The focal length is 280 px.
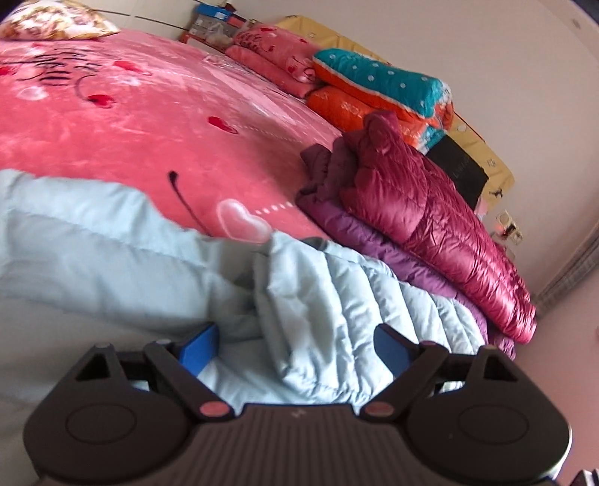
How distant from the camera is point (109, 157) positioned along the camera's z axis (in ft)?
0.606

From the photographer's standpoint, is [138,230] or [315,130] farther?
[315,130]

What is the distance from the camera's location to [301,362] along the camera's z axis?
12.2 centimetres

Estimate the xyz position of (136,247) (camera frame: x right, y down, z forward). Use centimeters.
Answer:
(-8.2, -0.8, 12.7)

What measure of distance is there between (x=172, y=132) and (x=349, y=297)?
0.875 feet

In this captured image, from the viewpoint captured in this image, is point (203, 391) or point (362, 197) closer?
point (203, 391)

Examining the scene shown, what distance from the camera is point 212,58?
36.97 inches

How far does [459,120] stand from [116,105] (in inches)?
65.58

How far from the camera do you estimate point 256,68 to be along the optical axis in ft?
3.798

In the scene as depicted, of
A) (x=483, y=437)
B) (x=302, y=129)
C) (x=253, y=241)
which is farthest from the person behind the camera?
(x=302, y=129)

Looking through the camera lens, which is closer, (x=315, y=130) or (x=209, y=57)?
(x=315, y=130)

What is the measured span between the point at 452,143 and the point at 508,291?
1.114 metres

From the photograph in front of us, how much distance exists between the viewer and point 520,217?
1314 millimetres

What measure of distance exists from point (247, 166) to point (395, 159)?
17.8 centimetres

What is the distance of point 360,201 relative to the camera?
0.282 metres

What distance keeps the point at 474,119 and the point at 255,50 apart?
4.288 feet

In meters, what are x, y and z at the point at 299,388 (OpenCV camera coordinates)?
(0.001, 0.057, 0.119)

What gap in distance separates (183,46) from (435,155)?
4.055ft

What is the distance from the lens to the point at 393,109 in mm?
948

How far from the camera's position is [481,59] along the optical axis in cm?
109.0

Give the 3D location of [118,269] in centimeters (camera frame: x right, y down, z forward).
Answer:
(-8.5, 0.3, 11.4)

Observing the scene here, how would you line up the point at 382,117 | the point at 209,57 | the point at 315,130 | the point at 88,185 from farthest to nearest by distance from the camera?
1. the point at 209,57
2. the point at 315,130
3. the point at 382,117
4. the point at 88,185

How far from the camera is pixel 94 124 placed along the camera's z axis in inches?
7.71
